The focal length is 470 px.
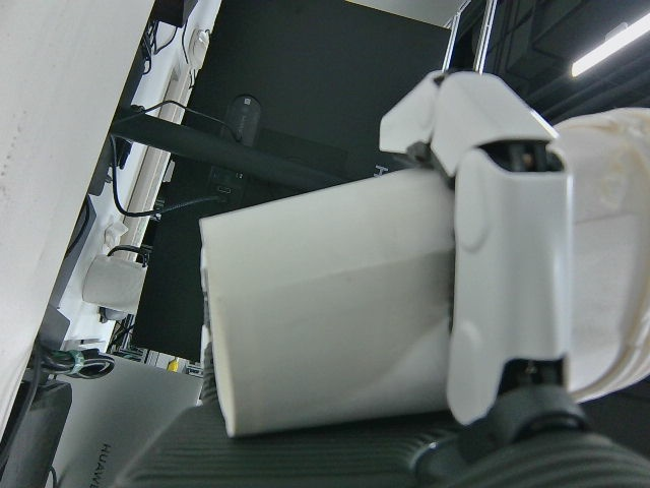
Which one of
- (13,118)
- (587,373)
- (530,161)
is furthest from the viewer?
(13,118)

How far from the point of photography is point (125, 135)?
1.679ft

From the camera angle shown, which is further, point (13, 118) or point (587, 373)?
point (13, 118)

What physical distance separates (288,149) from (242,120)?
7.3cm

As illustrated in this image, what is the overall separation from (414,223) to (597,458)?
0.056 metres

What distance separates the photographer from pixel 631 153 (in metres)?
0.115

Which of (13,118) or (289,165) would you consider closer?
(13,118)

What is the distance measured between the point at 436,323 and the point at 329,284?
0.027 m

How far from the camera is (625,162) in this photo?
11.4cm

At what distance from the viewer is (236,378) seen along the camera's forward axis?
4.12 inches

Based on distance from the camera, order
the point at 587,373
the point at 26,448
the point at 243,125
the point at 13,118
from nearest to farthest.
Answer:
the point at 587,373, the point at 13,118, the point at 26,448, the point at 243,125

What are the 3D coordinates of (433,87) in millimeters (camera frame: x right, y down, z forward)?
(27, -40, 118)

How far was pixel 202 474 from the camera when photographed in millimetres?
97

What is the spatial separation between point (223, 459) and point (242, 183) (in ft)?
1.785

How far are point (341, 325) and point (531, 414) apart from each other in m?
0.041

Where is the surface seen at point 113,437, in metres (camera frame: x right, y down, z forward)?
(-0.310, 0.276, 0.681)

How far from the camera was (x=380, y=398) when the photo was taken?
109 mm

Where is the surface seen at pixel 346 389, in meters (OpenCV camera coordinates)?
(0.005, 0.032, 0.107)

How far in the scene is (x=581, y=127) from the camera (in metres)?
0.124

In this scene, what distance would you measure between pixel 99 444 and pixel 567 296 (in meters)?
0.754

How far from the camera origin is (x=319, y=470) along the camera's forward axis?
9.7 cm

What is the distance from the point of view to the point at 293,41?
24.88 inches

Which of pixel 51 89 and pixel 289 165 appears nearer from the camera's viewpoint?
pixel 51 89
